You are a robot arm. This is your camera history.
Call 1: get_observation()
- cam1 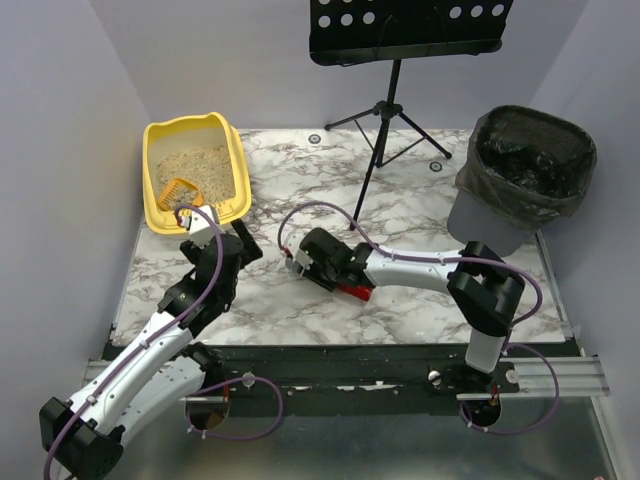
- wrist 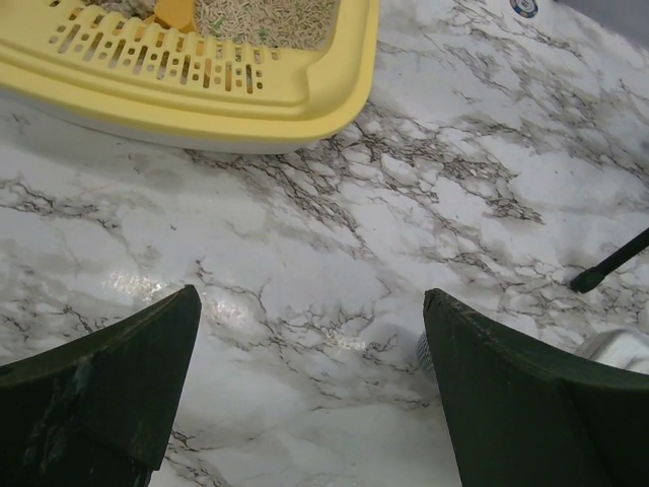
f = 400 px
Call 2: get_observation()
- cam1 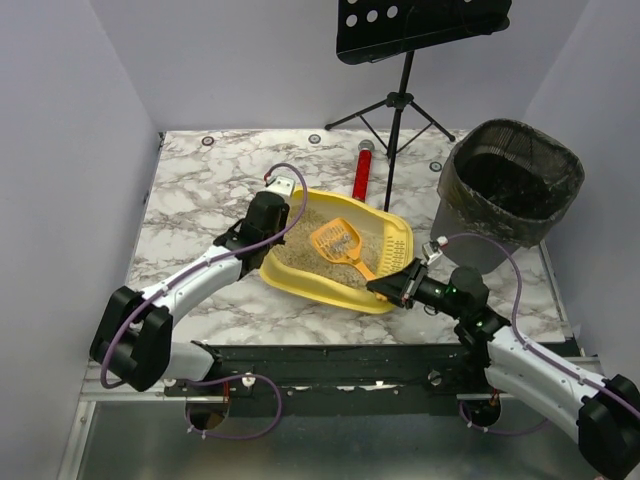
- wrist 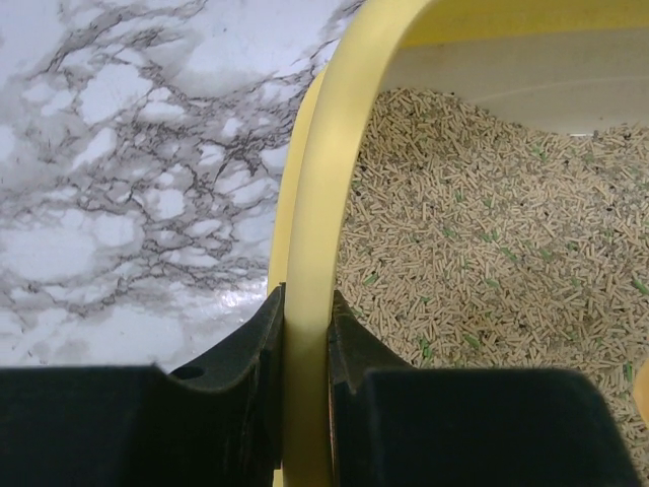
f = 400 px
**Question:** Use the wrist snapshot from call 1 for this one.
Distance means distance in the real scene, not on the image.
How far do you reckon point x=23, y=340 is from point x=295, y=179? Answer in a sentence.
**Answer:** It comes to 227 millimetres.

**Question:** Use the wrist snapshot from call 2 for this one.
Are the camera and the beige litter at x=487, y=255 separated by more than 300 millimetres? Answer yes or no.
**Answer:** No.

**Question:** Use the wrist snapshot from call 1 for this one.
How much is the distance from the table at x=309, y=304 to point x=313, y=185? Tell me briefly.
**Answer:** About 104 millimetres, straight-line.

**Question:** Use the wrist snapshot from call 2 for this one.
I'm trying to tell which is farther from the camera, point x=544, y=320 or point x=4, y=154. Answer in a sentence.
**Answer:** Point x=4, y=154 is the farther one.

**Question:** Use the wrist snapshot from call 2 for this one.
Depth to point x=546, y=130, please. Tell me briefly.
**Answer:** About 242 millimetres from the camera.

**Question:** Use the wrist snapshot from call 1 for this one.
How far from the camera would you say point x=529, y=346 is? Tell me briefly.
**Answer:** 89 millimetres or so.

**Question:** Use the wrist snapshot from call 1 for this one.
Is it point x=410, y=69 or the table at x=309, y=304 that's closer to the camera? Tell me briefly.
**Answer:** Going with the table at x=309, y=304.

